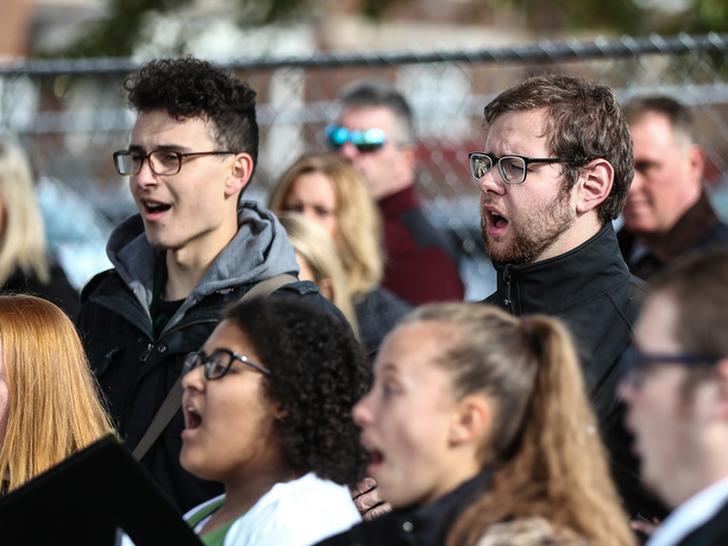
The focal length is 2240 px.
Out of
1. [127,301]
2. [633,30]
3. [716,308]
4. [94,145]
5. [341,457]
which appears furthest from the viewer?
[633,30]

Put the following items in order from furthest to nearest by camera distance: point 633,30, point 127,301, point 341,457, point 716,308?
point 633,30
point 127,301
point 341,457
point 716,308

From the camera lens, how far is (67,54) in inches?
947

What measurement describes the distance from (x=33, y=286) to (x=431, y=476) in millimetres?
5668

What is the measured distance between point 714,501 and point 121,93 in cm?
845

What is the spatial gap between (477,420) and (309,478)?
107 centimetres

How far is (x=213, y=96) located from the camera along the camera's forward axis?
7.54 m

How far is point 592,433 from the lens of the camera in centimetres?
436

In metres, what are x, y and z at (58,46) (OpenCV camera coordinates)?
(-3.83, -2.83, 28.06)

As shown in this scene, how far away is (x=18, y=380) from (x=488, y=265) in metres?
12.0

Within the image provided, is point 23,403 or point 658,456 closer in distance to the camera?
point 658,456

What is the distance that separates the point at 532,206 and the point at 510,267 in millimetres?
190

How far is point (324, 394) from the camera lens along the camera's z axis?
5395 millimetres

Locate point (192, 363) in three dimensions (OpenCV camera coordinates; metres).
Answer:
(-0.43, 0.23, 5.60)

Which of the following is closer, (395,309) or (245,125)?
(245,125)

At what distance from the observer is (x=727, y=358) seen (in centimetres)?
356

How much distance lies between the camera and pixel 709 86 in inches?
614

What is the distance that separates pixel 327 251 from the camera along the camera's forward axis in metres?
9.26

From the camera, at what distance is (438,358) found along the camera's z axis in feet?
14.3

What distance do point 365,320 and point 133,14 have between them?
14869mm

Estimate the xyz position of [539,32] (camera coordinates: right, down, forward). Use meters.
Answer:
(3.44, -4.71, 43.87)

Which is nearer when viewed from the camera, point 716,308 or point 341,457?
point 716,308

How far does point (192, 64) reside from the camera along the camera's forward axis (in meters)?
7.61
